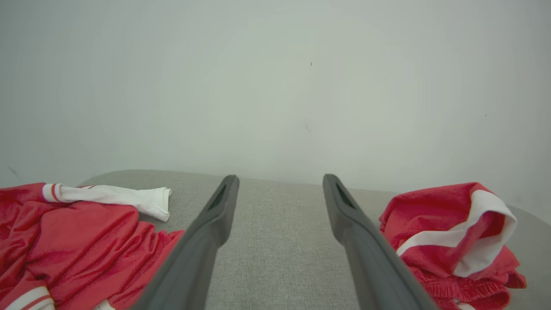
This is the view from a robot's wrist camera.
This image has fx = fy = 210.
Can you tell how far the spot at <244, 26> is from the camera? -> 49.1 cm
How much further away from here is the spot at <270, 243> than the spot at <214, 238>? -> 19.1 cm
In this image, which is closer: the spot at <101, 217> or the spot at <316, 239>? -> the spot at <101, 217>
